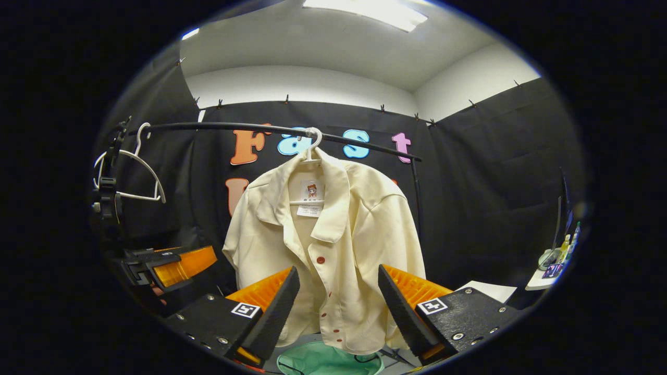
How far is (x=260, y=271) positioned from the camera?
0.308 meters

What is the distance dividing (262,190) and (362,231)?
0.255 metres

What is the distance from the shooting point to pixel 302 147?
3.461 ft

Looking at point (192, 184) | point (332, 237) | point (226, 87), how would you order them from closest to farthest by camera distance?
1. point (332, 237)
2. point (192, 184)
3. point (226, 87)

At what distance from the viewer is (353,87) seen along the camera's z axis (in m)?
2.032

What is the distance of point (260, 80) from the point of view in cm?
159.4

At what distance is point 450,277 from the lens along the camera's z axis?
3.082 feet

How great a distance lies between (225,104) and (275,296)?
1511 mm

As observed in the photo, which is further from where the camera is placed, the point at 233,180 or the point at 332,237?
the point at 233,180

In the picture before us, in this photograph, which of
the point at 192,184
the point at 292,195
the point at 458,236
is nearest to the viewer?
the point at 292,195

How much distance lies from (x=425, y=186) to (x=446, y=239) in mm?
553

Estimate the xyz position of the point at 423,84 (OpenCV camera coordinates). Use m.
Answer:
(1.630, -2.226, 2.116)

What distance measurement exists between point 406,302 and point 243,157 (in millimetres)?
1130

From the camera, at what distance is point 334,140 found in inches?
17.06

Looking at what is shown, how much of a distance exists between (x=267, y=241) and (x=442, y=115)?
2.717 m

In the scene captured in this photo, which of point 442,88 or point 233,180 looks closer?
point 233,180

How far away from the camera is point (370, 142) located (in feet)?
3.870

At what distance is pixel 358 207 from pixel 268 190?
0.699 ft

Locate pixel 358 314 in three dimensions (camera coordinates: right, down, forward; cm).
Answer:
(5.4, 31.9, 27.8)

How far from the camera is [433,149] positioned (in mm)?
1341

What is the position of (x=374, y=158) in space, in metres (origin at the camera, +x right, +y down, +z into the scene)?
(0.298, -0.280, 1.182)

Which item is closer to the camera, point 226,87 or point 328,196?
point 328,196

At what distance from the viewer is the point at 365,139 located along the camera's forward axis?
3.856 feet
